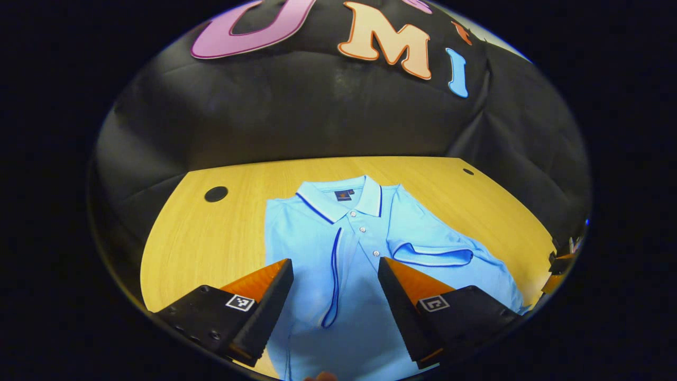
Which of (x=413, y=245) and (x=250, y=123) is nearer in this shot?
(x=413, y=245)

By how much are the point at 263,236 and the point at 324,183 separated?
0.534ft

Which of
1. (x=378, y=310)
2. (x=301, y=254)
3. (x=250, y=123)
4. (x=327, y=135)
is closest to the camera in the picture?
(x=378, y=310)

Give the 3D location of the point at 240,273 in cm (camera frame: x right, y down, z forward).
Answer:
(-11.9, 10.7, 15.8)

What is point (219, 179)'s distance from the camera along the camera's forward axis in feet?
1.019

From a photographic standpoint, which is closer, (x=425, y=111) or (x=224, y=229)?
(x=224, y=229)

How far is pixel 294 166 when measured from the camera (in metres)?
0.379

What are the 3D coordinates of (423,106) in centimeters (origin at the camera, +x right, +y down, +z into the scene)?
(26.2, -31.1, 41.2)

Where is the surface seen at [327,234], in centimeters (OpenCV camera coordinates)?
(-1.6, 6.1, 22.6)

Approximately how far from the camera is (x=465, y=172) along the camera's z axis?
1.560ft

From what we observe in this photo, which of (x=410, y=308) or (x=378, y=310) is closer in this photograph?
(x=410, y=308)

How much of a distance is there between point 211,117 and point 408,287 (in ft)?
1.499

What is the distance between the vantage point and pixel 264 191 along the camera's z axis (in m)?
0.297

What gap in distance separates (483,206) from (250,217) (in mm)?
514

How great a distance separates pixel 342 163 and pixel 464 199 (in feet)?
1.060

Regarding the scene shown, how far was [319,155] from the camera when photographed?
0.422 metres

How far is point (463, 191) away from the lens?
36.2cm

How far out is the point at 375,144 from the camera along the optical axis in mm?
451

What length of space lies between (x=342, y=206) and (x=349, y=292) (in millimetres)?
155

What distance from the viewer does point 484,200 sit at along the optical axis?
1.107 ft

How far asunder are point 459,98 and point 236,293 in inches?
30.70

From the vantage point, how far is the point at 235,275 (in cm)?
15.3

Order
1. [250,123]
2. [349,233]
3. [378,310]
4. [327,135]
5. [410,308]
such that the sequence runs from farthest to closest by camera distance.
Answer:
[327,135] → [250,123] → [349,233] → [378,310] → [410,308]
